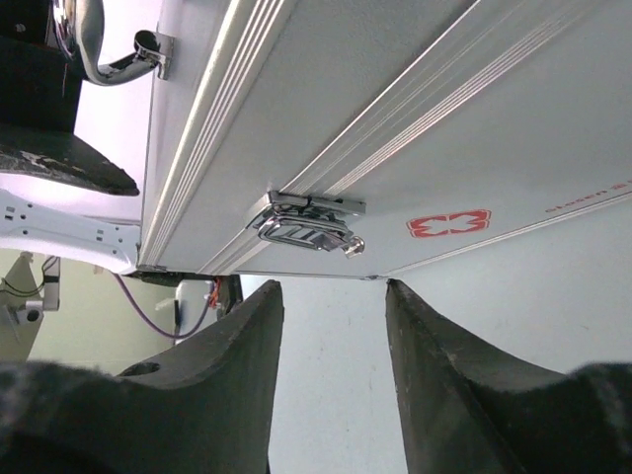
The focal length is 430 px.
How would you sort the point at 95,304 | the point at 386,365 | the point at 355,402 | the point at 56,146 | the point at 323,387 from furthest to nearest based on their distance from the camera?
the point at 95,304 → the point at 323,387 → the point at 355,402 → the point at 386,365 → the point at 56,146

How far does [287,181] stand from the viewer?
126 mm

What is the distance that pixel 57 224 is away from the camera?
0.55 m

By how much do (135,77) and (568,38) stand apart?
6.59 inches

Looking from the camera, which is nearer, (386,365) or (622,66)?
(622,66)

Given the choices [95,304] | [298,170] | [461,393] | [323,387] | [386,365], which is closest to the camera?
[461,393]

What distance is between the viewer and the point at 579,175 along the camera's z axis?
130 millimetres

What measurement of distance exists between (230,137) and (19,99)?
0.535 feet

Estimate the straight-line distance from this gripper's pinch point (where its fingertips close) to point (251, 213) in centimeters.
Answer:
3.9

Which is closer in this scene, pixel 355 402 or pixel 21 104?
pixel 21 104

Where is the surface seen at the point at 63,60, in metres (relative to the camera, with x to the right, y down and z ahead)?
(-0.123, -0.086, 0.212)

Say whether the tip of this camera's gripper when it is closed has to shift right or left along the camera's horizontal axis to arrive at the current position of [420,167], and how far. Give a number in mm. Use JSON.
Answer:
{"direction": "right", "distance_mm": 23}

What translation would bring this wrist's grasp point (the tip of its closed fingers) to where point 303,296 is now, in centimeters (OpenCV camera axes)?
(-1.8, 4.2, 27.7)

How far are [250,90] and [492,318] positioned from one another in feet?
0.58

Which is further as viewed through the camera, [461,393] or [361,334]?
[361,334]

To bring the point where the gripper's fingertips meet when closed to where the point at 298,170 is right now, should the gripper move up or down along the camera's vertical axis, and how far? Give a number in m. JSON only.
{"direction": "up", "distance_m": 0.036}

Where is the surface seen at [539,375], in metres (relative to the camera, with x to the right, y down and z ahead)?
(0.035, 0.022, 0.065)

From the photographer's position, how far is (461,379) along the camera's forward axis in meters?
0.06

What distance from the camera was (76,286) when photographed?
1.07 m

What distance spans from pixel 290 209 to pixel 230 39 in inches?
2.73

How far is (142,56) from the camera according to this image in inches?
7.15

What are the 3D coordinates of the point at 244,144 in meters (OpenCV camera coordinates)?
(-0.018, -0.023, 0.106)

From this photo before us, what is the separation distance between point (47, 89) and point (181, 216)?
0.12 m

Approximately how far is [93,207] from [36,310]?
603 millimetres

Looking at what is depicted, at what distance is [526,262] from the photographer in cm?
19.5

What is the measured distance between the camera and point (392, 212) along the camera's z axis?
156mm

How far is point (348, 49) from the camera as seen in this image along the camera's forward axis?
2.90 inches
